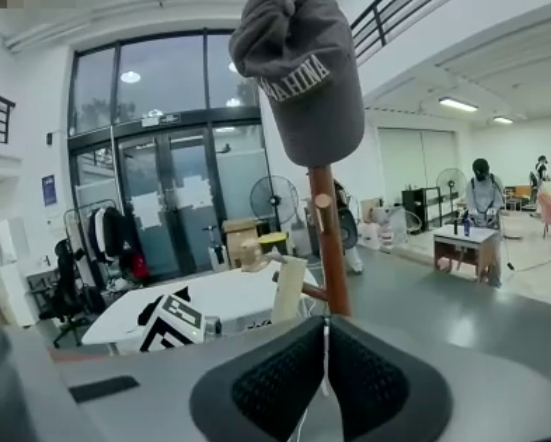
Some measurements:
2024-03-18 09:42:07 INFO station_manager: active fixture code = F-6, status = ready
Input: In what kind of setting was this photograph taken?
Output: It was taken in a spacious indoor room with white walls and tall glass doors.
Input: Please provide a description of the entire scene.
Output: A dark grey cap with light lettering hangs on a wooden stand in the foreground, above the two dark jaws of a gripper. Behind it are a white table, a rack of clothes, cardboard boxes, fans and tall glass doors. On the right, a person stands by a small table in a bright open area.
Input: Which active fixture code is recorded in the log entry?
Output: The recorded active fixture code is F-6.
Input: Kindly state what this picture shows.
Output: The picture shows a gripper's view of a dark grey cap hanging on a wooden stand in a large, bright indoor workspace.
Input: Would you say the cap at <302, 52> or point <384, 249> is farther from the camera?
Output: Point <384, 249>
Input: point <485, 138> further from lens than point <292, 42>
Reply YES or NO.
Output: YES
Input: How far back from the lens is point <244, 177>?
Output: About 3.64 meters
